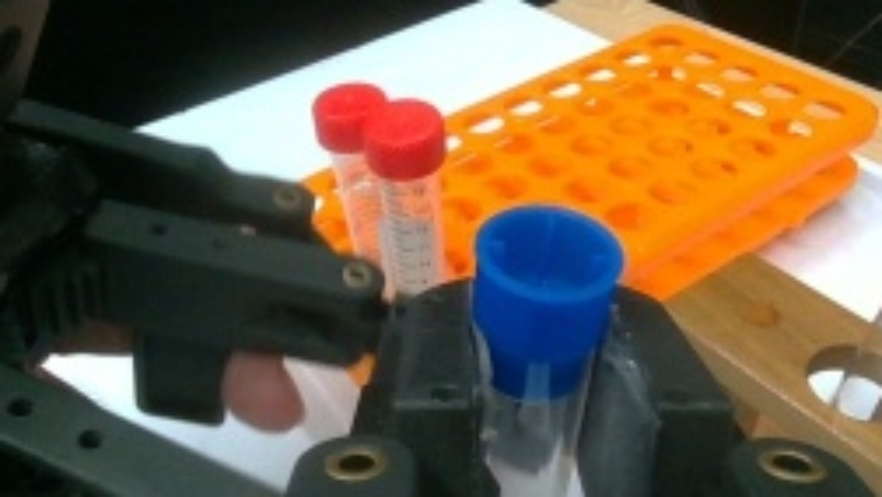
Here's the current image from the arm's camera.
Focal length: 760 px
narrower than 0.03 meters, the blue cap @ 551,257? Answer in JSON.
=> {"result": true}
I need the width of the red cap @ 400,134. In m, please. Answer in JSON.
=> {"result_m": 0.019}
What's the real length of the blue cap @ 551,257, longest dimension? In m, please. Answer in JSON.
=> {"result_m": 0.019}
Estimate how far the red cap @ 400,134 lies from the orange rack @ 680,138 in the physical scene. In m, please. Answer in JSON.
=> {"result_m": 0.166}
